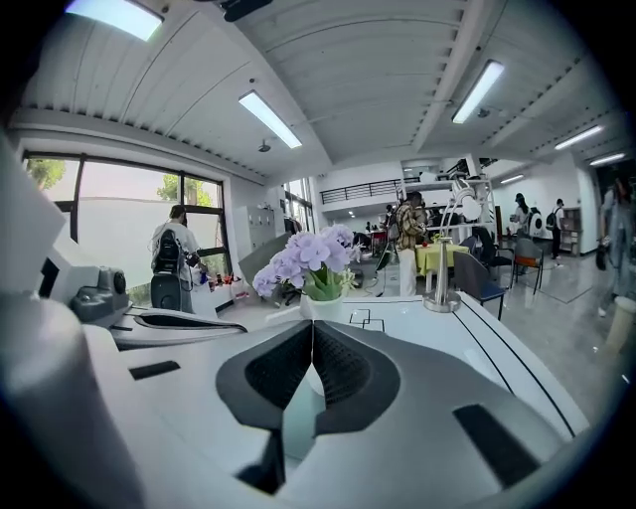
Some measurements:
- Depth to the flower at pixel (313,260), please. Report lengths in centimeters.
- Depth: 19.8 cm.
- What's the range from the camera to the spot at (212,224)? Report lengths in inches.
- Close to 105.3 in.
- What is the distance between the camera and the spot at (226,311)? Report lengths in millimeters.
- The depth is 2283 mm.
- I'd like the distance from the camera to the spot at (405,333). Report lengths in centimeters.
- It's 36.9 cm away.
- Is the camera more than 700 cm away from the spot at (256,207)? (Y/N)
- N
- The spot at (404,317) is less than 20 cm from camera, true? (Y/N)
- N
